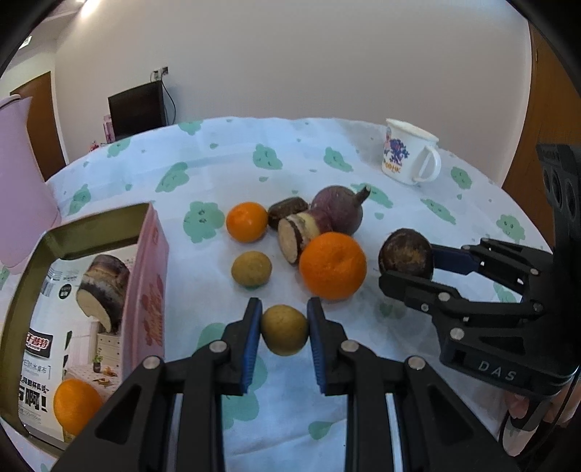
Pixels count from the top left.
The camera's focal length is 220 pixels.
Query: Could you estimate how far the small round yellow-brown fruit at pixel (284, 329) is from the camera?
Result: Roughly 10.1 cm.
Query: Could you estimate how far the open pink tin box at pixel (146, 275) is from the camera?
Result: Roughly 12.3 cm.
Query: Could you estimate how far point (115, 329) is from the camera?
Result: Roughly 12.1 cm.
Query: Could you estimate how far point (132, 110) is from the camera?
Result: Roughly 123.2 cm.
Query: Could you estimate how far point (186, 69) is from the camera?
Result: Roughly 107.3 cm.
Query: Could you estimate how far point (295, 280) is from the camera?
Result: Roughly 17.2 cm.
